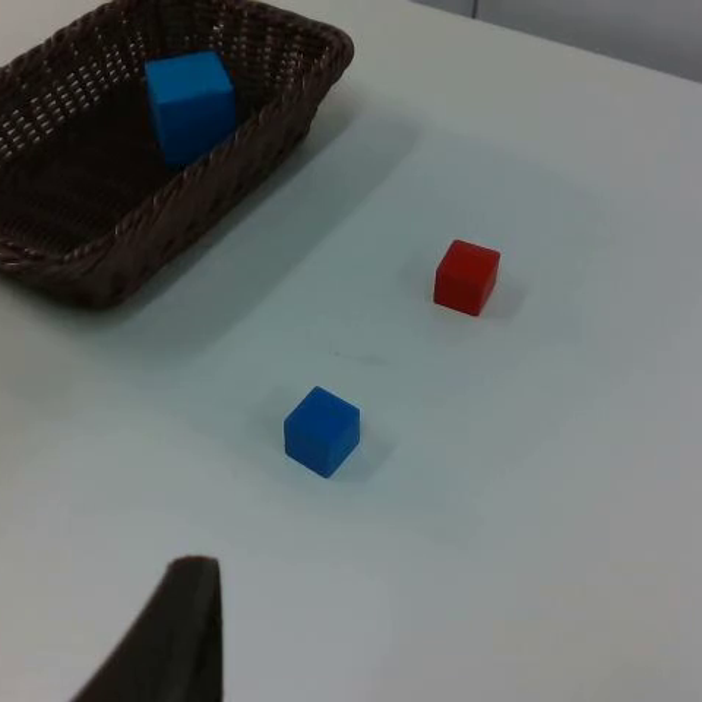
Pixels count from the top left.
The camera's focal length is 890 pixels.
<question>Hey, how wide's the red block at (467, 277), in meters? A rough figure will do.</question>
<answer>It's about 0.04 meters across.</answer>
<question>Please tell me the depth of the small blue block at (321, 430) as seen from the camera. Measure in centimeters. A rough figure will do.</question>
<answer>Somewhere near 45 centimeters.</answer>
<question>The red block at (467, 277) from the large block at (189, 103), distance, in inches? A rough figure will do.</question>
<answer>roughly 8 inches</answer>
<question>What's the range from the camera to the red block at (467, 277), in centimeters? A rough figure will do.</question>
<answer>52 centimeters.</answer>
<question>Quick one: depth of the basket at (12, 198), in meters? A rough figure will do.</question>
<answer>Estimated at 0.61 meters.</answer>
